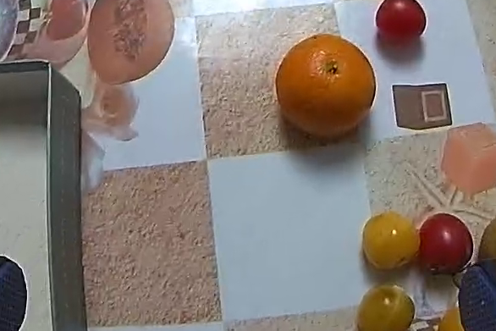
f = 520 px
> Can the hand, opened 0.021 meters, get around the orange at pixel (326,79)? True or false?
false
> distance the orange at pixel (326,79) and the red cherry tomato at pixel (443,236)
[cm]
It's about 7.5 centimeters.
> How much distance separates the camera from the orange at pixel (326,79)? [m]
Estimated at 0.189 meters.
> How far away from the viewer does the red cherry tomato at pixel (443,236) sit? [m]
0.183 meters, roughly.
